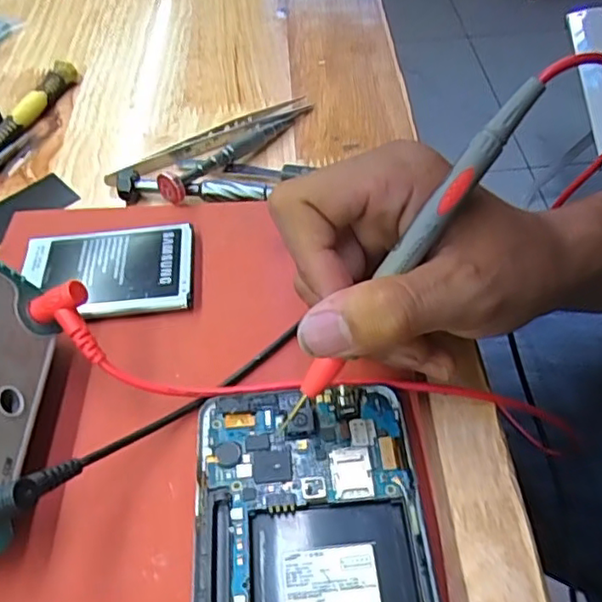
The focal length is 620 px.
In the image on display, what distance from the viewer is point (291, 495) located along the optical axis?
217 mm

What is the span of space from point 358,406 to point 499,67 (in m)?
2.084

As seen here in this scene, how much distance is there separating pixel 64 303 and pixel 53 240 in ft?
0.265

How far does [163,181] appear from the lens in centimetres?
31.6

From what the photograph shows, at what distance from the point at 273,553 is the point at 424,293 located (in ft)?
0.328

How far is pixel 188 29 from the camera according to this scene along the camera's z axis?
455mm

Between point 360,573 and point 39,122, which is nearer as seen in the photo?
point 360,573

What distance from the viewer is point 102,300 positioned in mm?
277

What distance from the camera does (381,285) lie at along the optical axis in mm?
198

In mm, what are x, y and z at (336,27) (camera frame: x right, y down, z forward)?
(26, -202, 460)

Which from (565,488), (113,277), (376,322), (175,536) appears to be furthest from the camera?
(565,488)

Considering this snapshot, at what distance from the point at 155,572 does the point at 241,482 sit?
40mm

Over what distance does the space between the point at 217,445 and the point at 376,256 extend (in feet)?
0.301

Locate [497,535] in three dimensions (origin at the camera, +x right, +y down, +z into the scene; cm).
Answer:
(6.9, 8.3, 22.0)

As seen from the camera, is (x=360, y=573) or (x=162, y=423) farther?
(x=162, y=423)

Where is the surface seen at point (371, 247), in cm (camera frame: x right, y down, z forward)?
(2.6, -1.9, 22.7)

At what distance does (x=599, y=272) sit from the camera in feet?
0.844

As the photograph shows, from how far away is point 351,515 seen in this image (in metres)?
0.216

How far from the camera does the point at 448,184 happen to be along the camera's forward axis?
8.04 inches

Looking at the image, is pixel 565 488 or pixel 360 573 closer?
pixel 360 573

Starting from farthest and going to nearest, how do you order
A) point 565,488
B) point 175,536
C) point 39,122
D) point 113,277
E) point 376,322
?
point 565,488 → point 39,122 → point 113,277 → point 175,536 → point 376,322

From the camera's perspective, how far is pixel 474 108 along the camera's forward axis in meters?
2.002

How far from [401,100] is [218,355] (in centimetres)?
22.3
